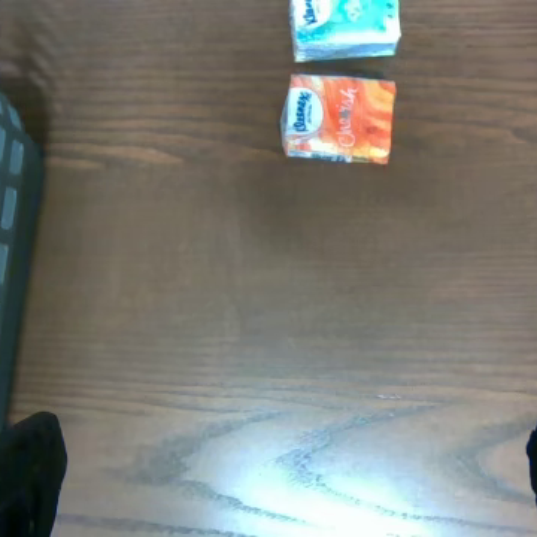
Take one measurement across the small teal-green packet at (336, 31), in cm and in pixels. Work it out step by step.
Actual size: about 7.4 cm
Edge pixels: (293, 31), (400, 31)
Size in pixels = 400 - 293 = 107 px
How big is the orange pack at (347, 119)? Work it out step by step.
Actual size: about 7.2 cm
Edge pixels: (284, 114), (391, 123)
Size in pixels = sqrt((391 - 284)^2 + (123 - 114)^2) = 107 px
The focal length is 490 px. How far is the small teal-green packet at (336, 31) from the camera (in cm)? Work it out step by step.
Depth = focal length * actual size / size in pixels = 490 * 7.4 / 107 = 33.9 cm
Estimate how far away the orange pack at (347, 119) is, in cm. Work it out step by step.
Depth = focal length * actual size / size in pixels = 490 * 7.2 / 107 = 33.0 cm
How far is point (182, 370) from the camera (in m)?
0.34
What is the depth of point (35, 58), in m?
0.37
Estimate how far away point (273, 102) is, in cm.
35.9
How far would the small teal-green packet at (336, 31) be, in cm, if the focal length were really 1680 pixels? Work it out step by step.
Depth = focal length * actual size / size in pixels = 1680 * 7.4 / 107 = 116.2 cm
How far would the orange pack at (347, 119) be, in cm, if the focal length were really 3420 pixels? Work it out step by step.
Depth = focal length * actual size / size in pixels = 3420 * 7.2 / 107 = 230.1 cm
